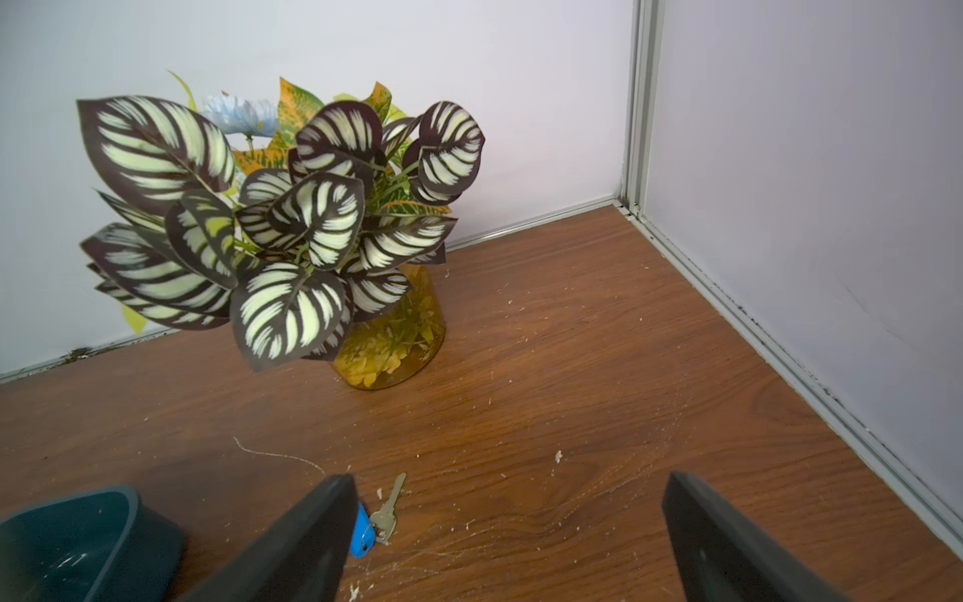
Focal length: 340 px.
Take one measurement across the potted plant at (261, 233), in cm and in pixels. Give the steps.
Actual span ≈ 14.5 cm
Endpoints: (242, 353), (287, 82)
Span in the image = √((287 - 242)² + (353 - 82)²) = 275 px
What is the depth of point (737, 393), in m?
0.318
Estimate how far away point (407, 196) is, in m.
0.261
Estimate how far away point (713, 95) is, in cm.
40.1
